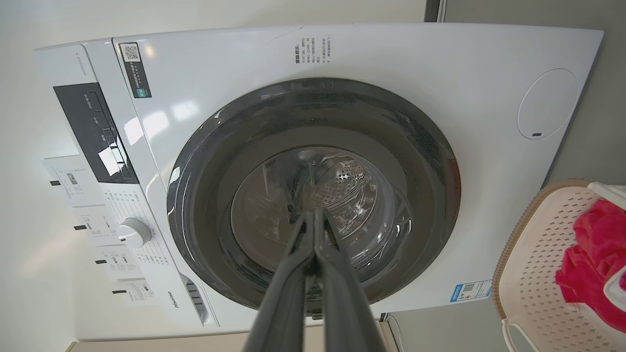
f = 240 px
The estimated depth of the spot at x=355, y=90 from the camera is 0.231 m.
